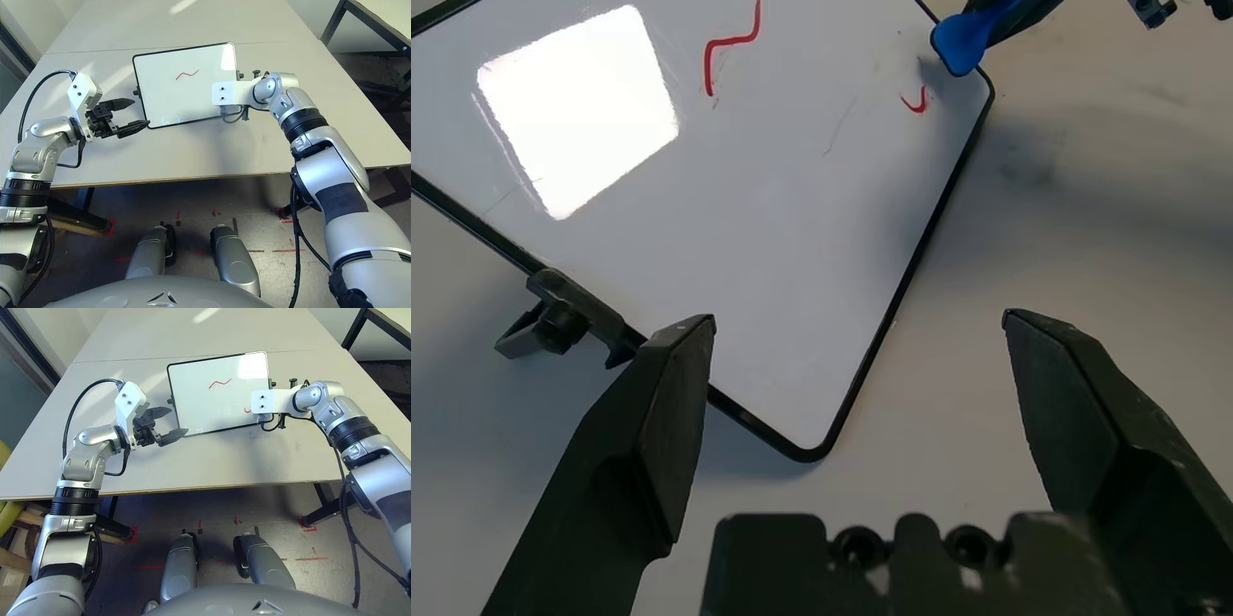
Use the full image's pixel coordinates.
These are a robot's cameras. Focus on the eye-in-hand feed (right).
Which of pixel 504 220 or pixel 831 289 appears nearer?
pixel 504 220

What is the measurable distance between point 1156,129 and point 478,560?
18.5 centimetres

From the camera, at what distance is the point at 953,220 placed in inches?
4.83

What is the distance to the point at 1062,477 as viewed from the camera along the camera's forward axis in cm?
6.6

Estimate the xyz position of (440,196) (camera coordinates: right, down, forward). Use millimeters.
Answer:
(-47, -14, 62)

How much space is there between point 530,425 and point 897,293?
0.244ft

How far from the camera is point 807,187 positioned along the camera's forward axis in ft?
0.32

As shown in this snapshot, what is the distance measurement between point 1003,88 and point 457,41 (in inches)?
5.46

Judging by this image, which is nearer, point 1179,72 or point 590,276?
point 590,276

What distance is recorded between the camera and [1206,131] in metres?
0.14

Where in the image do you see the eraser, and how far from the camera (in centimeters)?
(977, 37), 12.6 centimeters

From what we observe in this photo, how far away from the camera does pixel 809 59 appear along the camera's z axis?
10.7 centimetres

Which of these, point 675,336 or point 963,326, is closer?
point 675,336

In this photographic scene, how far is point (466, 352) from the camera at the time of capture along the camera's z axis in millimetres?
103

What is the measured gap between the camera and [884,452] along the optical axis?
0.09 m

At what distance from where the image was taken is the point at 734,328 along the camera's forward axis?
81mm

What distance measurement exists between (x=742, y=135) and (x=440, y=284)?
0.258 ft

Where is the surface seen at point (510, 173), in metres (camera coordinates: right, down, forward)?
(-0.042, -0.018, 0.067)
